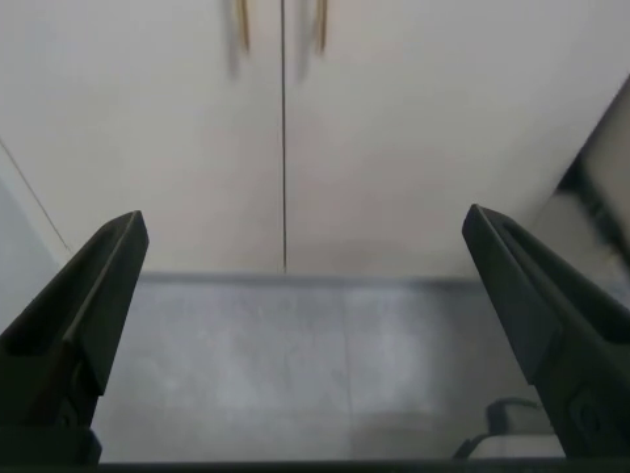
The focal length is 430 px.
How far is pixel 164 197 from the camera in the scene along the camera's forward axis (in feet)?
2.061

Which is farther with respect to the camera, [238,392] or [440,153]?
[238,392]

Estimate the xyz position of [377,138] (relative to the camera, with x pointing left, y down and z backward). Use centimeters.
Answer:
(-8.0, -12.8, -57.4)

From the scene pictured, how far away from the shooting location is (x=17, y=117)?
50.7 centimetres

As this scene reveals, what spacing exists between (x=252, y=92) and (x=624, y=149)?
463 millimetres

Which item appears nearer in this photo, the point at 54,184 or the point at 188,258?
the point at 54,184

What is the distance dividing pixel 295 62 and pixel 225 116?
11.2 cm

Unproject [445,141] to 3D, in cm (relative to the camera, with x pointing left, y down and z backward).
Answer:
(-17.0, -12.5, -58.3)

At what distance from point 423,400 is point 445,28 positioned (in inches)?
23.11

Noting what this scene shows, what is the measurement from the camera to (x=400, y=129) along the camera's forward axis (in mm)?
565

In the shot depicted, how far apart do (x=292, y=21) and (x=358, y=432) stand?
617 millimetres

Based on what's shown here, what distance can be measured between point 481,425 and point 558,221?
1.164 feet

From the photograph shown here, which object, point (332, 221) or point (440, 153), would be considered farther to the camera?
point (332, 221)

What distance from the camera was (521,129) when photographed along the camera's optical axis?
576 mm

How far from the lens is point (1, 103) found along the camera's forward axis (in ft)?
1.614

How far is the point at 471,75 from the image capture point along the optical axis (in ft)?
1.687

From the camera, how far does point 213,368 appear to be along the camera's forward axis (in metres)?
0.759

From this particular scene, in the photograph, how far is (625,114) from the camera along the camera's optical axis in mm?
562

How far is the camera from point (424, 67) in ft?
1.649

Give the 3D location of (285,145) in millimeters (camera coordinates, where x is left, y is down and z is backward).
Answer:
(40, -121, -571)

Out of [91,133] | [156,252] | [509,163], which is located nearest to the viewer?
[91,133]

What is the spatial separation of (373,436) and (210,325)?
35.3 cm

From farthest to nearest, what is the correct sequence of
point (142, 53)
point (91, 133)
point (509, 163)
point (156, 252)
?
point (156, 252), point (509, 163), point (91, 133), point (142, 53)
